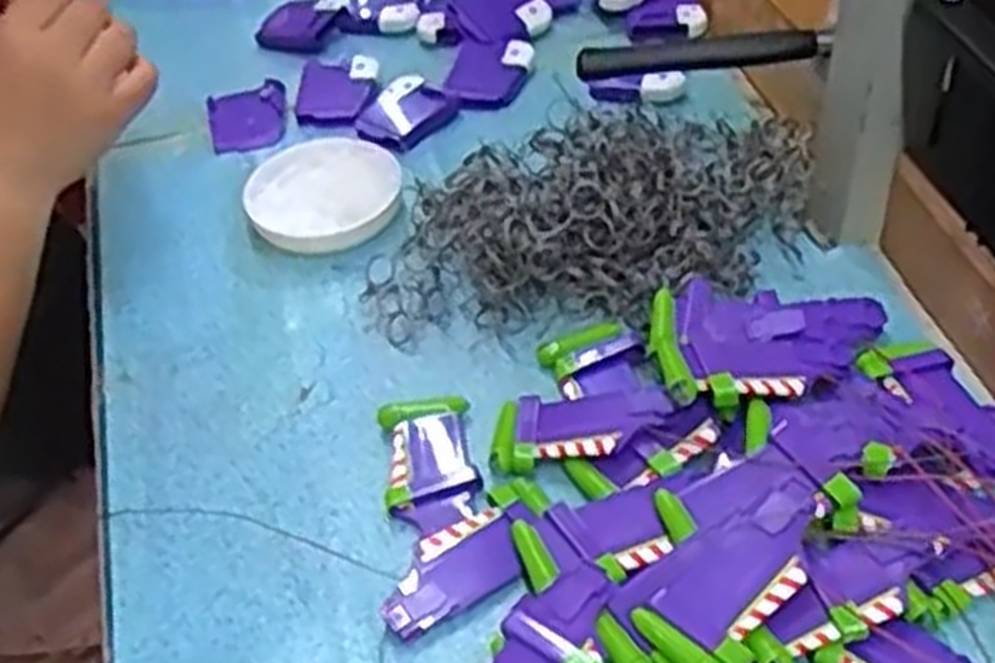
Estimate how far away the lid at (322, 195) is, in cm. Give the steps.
Opposite edges: (241, 193), (401, 193)
Real span ≈ 9.4 cm
Span in the image = 401 − 241 = 160 px
Focal length ≈ 1130 px
Distance = focal length × real span ÷ span in the image = 1130 × 9.4 ÷ 160 = 66.4 cm
